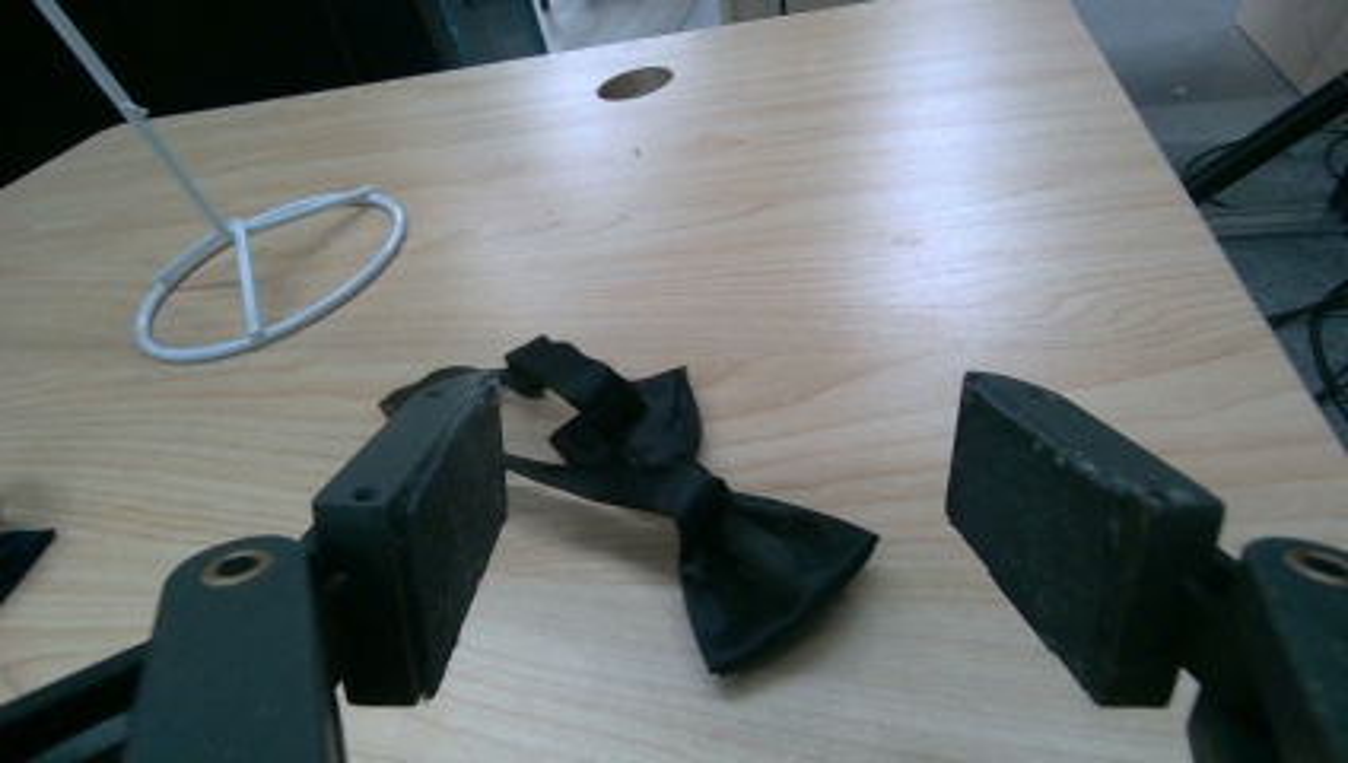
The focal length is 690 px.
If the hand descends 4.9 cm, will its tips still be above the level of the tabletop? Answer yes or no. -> yes
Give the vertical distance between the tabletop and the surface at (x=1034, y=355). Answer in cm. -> 0.0 cm
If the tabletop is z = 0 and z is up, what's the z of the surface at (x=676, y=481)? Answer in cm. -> 2.0 cm
